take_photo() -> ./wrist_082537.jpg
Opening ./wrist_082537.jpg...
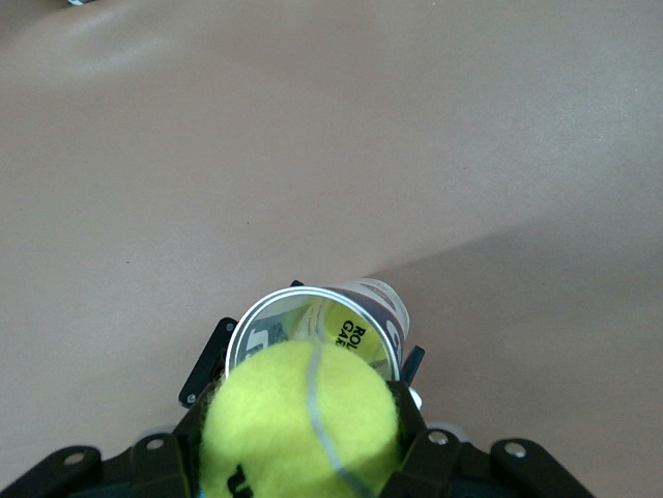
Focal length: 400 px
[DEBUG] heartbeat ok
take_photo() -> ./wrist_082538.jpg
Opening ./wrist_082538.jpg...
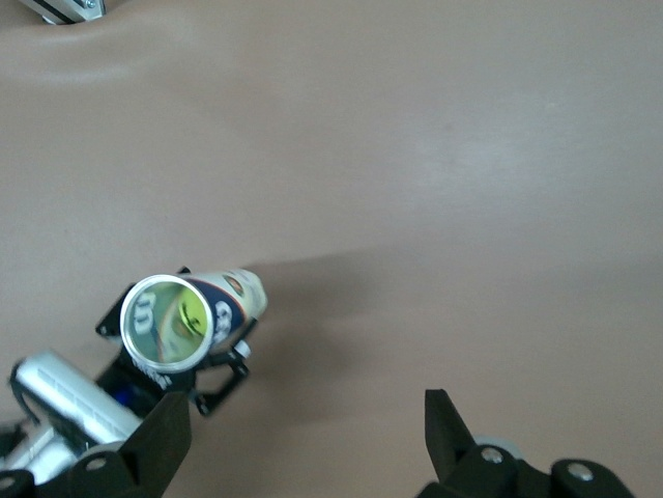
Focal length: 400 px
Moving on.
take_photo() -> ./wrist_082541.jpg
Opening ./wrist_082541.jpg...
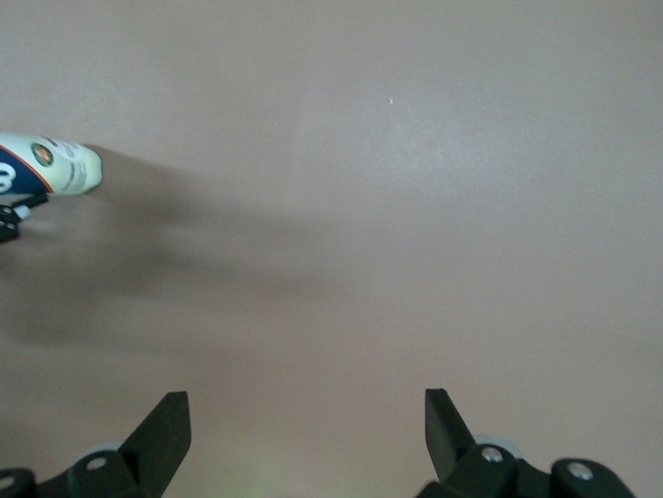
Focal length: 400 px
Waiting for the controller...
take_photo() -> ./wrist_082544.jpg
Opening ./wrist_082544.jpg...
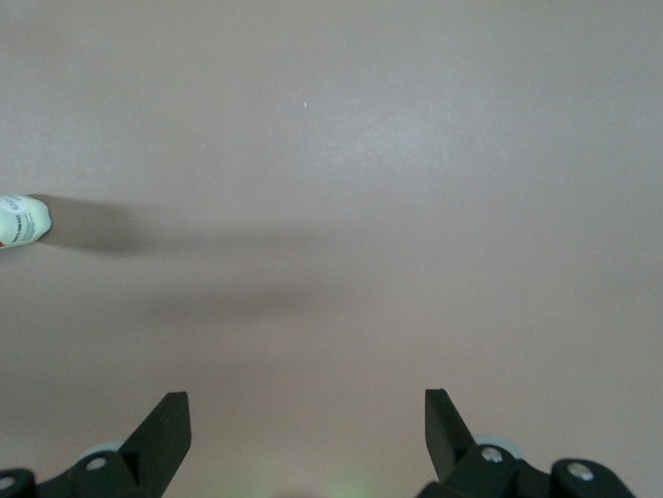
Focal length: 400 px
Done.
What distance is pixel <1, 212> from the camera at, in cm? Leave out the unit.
50.2
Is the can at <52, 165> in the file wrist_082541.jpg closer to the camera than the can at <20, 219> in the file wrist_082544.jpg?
Yes
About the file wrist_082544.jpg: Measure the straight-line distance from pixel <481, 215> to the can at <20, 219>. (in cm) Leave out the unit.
64.8
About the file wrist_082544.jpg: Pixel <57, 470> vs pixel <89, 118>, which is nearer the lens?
pixel <89, 118>
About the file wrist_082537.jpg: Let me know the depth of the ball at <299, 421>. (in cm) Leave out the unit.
12.1
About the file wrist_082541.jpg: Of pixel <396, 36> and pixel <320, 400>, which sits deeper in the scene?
pixel <320, 400>
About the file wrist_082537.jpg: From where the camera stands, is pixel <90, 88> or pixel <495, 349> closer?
pixel <495, 349>
